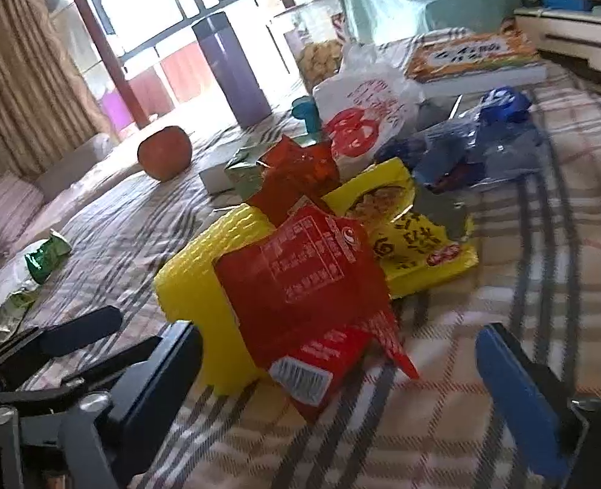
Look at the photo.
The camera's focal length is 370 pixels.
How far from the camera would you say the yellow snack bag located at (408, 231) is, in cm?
Looks like 15.7 cm.
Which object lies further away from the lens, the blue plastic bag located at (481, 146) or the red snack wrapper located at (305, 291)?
I think the blue plastic bag.
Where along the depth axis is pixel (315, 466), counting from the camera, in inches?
Somewhere near 5.3 in.
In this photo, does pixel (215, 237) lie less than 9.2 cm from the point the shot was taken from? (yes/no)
No.
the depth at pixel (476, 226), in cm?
Maybe 19.9 cm.
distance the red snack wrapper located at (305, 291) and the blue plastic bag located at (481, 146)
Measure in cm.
Around 12.7 cm.
